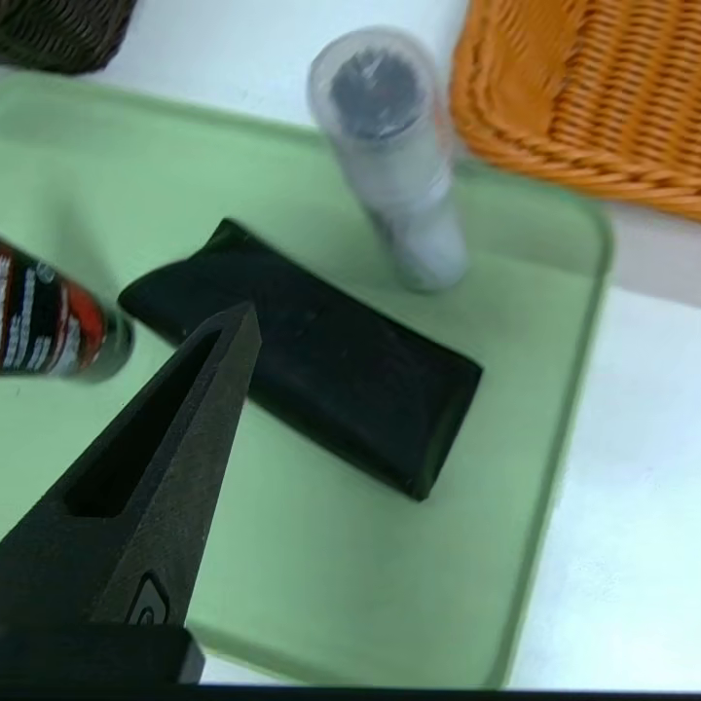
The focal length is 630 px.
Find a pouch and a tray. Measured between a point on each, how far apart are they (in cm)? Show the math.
Pouch: at (318, 361), depth ≈ 29.3 cm
Tray: at (357, 574), depth ≈ 30.6 cm
Difference in the image plane ≈ 10.5 cm
Depth difference = 30.6 - 29.3 = 1.3 cm
Distance = sqrt(difference in the image plane^2 + depth difference^2) = sqrt(10.5^2 + 1.3^2) = 10.6 cm
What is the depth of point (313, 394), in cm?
29.0
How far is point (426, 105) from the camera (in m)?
0.191
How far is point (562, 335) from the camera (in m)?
0.319
